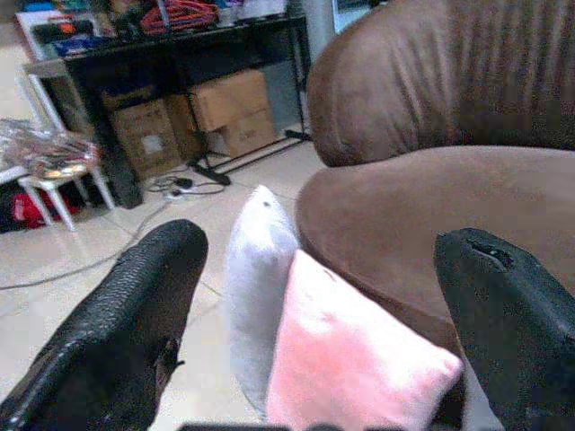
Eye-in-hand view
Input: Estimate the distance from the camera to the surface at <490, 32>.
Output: About 28.4 inches.
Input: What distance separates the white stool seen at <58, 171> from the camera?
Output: About 59.5 inches.
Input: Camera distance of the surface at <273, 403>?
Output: About 22.7 inches.
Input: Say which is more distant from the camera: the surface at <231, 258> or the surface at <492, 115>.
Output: The surface at <492, 115>.
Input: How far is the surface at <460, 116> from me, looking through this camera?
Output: About 30.7 inches.
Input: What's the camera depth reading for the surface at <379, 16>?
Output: About 30.3 inches.
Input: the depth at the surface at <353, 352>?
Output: About 17.2 inches.
